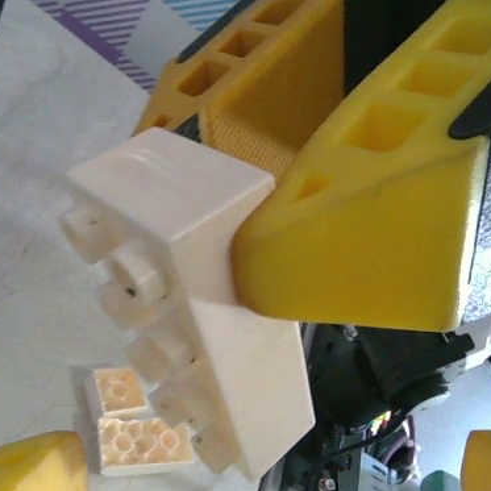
> How far must the arm move sideways so the gripper is aligned with the beige brick located at column 184, row 250? (Use n/a if it's out of view.)
0.012 m left
